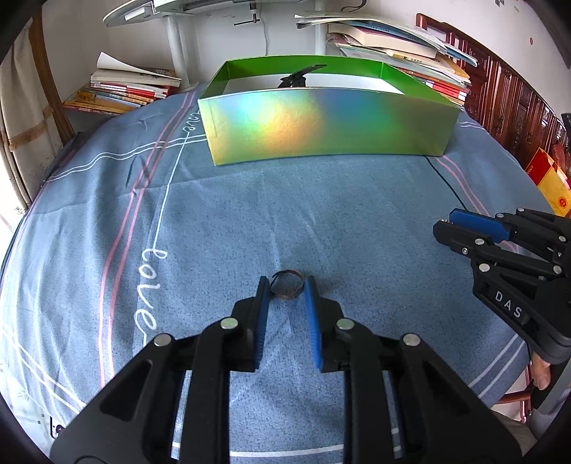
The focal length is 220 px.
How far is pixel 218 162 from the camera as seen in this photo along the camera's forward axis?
0.664ft

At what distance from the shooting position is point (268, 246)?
15.1 centimetres

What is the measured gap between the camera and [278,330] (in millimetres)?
115

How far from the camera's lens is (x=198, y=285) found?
133mm

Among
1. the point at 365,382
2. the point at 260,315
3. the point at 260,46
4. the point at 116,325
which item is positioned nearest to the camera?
the point at 365,382

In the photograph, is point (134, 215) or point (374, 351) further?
point (134, 215)

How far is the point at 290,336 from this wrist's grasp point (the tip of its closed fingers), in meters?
0.032

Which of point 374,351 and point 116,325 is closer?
point 374,351

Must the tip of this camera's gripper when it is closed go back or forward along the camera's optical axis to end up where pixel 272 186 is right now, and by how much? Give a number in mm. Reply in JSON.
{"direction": "forward", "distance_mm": 56}

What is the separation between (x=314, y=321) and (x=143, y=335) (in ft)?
0.367

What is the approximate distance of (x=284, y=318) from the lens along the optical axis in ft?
0.393

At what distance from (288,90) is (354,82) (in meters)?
0.243

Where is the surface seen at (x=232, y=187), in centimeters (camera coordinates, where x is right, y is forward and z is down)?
(-4.6, 18.7, -3.4)

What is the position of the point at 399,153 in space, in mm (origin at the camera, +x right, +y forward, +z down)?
(128, 213, -82)

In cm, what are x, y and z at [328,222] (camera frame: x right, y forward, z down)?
(3.2, 16.2, -0.3)

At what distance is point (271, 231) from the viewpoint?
0.519 feet

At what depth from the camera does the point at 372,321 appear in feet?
0.377

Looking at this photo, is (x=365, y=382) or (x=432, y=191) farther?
(x=432, y=191)

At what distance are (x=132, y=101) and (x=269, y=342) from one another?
53.0 centimetres

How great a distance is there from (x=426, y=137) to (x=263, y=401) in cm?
27.8

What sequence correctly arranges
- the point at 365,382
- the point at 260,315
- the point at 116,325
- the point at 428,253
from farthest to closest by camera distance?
the point at 428,253 → the point at 116,325 → the point at 260,315 → the point at 365,382

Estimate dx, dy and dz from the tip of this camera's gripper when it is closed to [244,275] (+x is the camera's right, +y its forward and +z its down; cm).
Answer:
(-2.6, 0.7, -0.4)

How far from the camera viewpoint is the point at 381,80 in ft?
1.000

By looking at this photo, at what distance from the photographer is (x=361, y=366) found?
55 millimetres

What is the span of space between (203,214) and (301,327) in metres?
0.114

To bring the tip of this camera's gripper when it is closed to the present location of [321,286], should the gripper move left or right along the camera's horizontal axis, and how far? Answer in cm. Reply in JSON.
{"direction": "right", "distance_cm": 2.3}

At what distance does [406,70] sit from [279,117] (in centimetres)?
33.7
